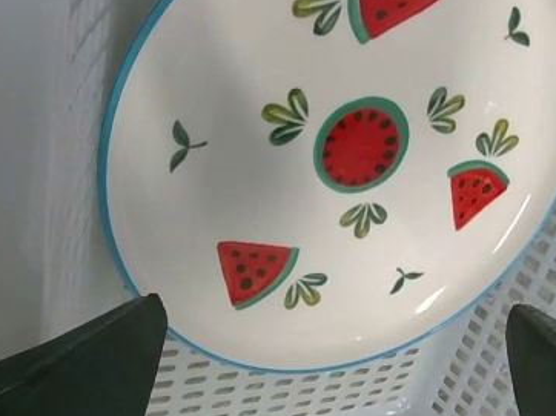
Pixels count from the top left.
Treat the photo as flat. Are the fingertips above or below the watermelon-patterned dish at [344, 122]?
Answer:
Below.
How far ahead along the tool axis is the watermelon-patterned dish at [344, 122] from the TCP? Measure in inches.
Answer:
Roughly 4.0 in.
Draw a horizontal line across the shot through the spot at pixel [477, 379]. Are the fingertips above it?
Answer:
Yes.
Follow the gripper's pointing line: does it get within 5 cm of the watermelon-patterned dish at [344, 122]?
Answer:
Yes.
